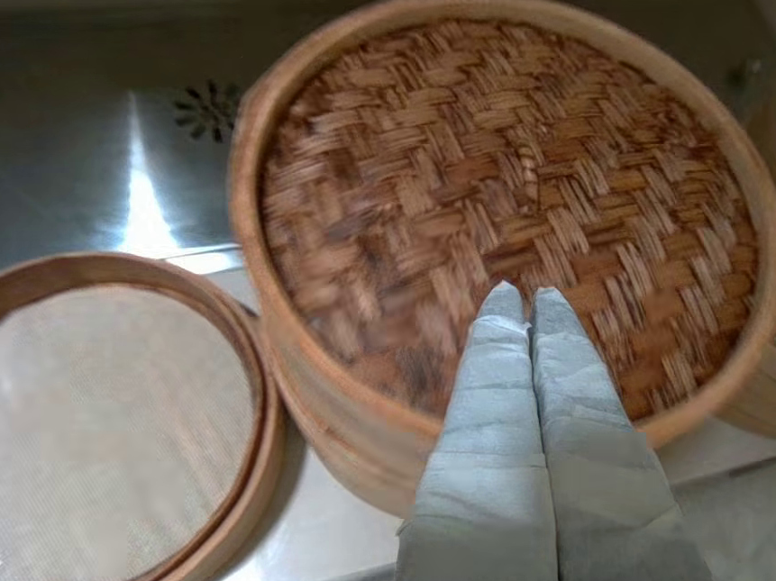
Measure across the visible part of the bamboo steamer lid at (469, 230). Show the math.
Real size ≈ 26.4 cm
Edges: (247, 265), (770, 185)
Size in the image = √((770 - 247)² + (265 - 185)²) = 529 px
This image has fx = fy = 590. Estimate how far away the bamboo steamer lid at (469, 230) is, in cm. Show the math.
Depth = focal length · real size / size in the image = 590 · 26.4 / 529 = 29.4 cm
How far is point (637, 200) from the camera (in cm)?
29.6
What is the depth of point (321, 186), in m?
0.273
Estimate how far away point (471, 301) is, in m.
0.262
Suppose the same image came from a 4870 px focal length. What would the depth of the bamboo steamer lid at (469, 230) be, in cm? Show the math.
Depth = focal length · real size / size in the image = 4870 · 26.4 / 529 = 243.0 cm
